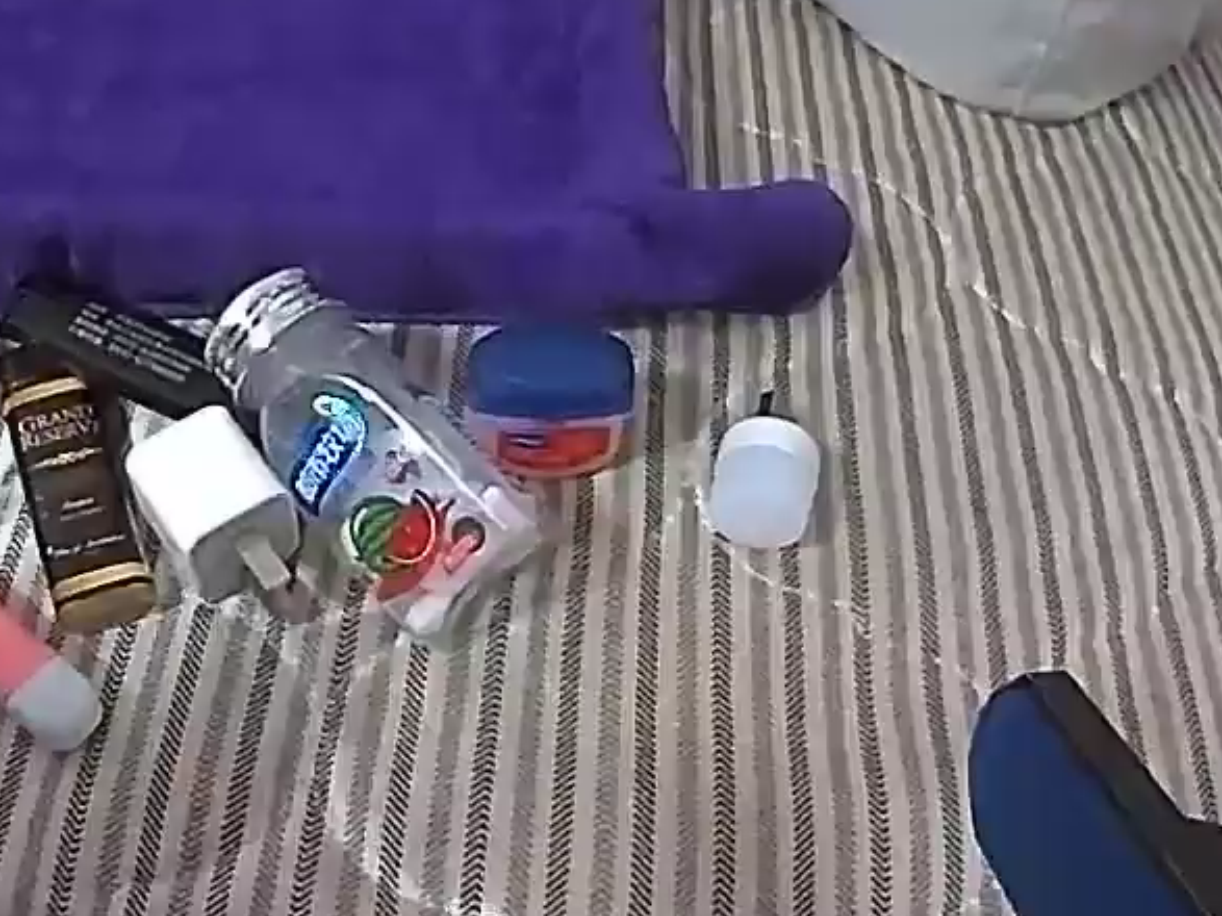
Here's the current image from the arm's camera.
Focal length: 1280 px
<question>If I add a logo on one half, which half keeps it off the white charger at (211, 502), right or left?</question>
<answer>Right</answer>
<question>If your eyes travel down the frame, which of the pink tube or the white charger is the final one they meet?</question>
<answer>The pink tube</answer>
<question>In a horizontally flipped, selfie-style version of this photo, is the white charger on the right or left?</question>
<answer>Right</answer>
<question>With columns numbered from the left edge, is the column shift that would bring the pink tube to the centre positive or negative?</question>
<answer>Positive</answer>
